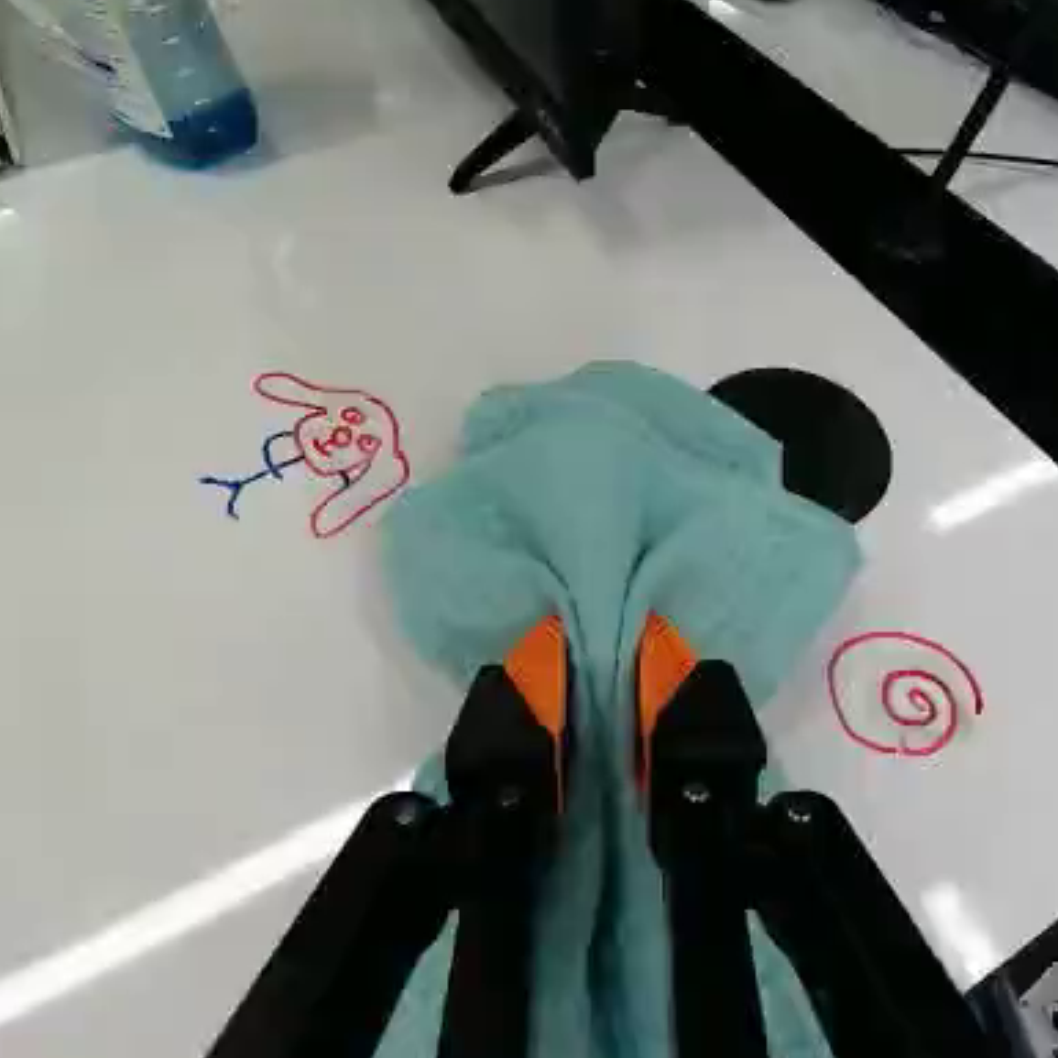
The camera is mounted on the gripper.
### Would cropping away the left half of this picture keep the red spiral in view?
Yes.

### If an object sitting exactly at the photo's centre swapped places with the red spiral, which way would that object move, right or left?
Right.

